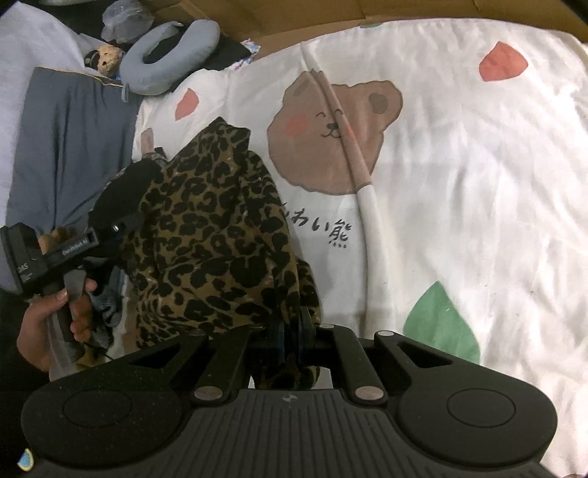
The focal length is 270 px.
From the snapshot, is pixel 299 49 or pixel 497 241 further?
pixel 299 49

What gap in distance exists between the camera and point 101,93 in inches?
20.13

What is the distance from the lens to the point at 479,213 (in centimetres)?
17.1

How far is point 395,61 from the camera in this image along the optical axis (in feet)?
0.83

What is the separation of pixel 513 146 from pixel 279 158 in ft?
0.84

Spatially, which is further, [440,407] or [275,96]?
[275,96]

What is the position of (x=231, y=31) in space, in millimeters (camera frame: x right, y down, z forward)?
(-155, -554, 517)

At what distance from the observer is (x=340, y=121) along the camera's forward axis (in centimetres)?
27.0

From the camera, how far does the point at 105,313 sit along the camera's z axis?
0.48m

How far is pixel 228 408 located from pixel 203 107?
21.47 inches

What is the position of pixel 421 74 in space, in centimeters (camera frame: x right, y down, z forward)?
(14.2, -19.1, 22.9)

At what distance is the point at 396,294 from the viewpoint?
0.20 m

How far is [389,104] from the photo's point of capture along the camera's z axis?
0.805 feet

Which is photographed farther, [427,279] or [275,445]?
[427,279]

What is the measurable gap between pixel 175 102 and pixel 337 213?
47.1cm

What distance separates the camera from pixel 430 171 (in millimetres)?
204

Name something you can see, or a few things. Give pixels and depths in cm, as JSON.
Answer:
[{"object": "small teddy bear", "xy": [107, 59], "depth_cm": 49.4}]

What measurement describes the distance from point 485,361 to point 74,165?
86.4cm
